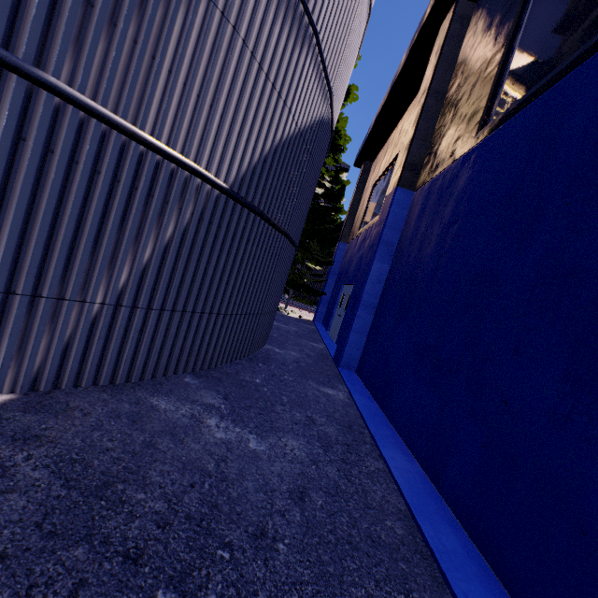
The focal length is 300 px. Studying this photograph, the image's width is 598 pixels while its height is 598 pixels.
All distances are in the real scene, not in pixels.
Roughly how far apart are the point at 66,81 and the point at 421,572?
16.2ft

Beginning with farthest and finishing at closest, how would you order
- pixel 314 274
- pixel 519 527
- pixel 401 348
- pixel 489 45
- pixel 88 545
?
pixel 314 274
pixel 489 45
pixel 401 348
pixel 519 527
pixel 88 545

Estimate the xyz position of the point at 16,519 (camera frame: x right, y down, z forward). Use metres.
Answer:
(-1.66, 1.30, 1.76)

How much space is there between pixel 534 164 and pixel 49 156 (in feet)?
16.6

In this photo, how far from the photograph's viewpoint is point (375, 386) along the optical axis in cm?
632

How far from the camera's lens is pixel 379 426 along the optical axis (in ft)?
15.8

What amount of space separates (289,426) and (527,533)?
8.26 feet

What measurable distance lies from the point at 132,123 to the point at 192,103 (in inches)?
31.3

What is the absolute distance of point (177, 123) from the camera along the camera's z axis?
338cm

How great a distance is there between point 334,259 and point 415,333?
1299cm

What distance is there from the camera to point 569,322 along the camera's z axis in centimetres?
248

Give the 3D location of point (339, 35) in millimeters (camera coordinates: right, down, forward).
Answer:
(796, -5169, 5855)

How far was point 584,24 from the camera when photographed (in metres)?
3.62

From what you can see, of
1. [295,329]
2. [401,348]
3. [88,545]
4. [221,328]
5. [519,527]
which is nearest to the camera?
[88,545]

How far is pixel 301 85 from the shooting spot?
5051mm

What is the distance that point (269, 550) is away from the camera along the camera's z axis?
81.7 inches

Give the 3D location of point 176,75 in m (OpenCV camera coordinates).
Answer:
(-1.33, -2.43, 3.24)

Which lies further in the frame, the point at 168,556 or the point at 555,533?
the point at 555,533

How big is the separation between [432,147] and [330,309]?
9925 mm

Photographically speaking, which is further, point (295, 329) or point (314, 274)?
point (314, 274)

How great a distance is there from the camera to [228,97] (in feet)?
12.5

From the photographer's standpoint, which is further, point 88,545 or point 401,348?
point 401,348

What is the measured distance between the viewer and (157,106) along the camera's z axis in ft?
10.4
